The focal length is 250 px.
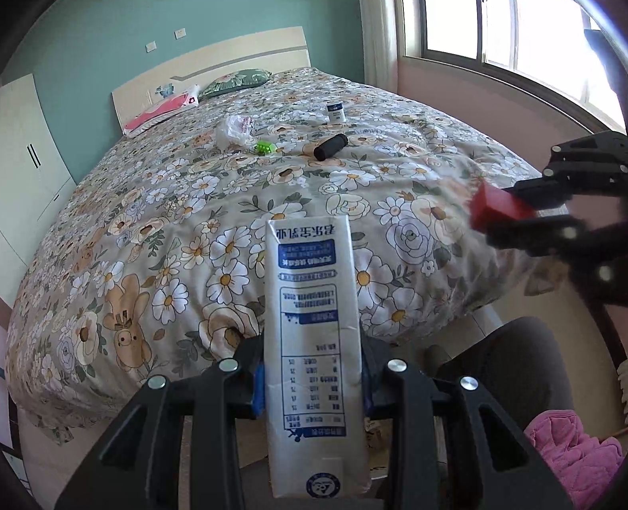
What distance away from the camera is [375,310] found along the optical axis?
0.303 meters

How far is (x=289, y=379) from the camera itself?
3.08 inches

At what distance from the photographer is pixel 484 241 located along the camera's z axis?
12.40 inches

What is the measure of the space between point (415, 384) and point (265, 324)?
58mm

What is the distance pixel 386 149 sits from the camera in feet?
1.594

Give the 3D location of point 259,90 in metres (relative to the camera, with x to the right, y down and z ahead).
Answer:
(-0.367, -1.101, 1.330)

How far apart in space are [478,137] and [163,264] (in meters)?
0.825

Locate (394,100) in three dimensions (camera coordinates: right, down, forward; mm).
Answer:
(329, -639, 819)

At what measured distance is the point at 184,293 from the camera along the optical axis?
0.296 m

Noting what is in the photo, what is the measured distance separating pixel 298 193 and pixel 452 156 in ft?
1.219

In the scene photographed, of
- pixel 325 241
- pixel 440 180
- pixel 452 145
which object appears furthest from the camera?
pixel 452 145

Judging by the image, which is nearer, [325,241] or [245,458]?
[325,241]

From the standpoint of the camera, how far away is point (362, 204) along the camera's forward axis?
0.356 metres

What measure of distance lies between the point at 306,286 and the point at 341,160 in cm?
44.1

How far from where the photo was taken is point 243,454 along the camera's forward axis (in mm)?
550

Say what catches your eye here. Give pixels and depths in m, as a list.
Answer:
- tall milk carton (313, 354): 0.082 m
- crumpled plastic bag (233, 131): 0.571 m

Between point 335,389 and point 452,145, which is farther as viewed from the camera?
point 452,145

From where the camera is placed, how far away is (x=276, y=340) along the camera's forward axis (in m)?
0.085
